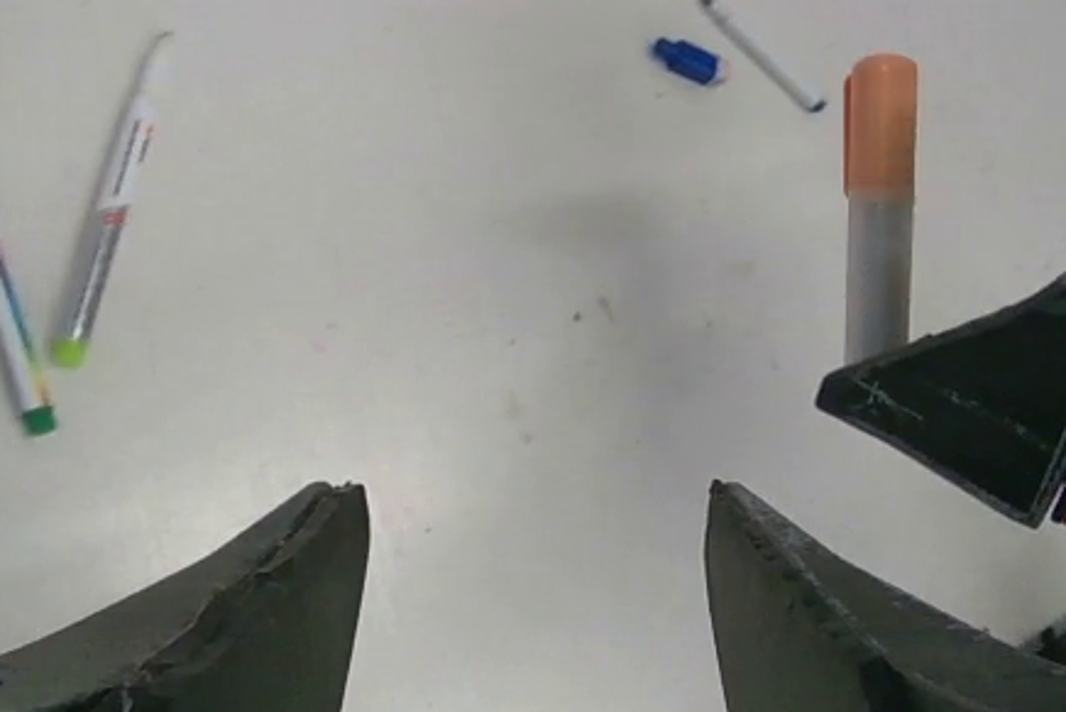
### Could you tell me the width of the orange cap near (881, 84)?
22 mm

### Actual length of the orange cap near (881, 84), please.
44 mm

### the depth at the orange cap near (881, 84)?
302 mm

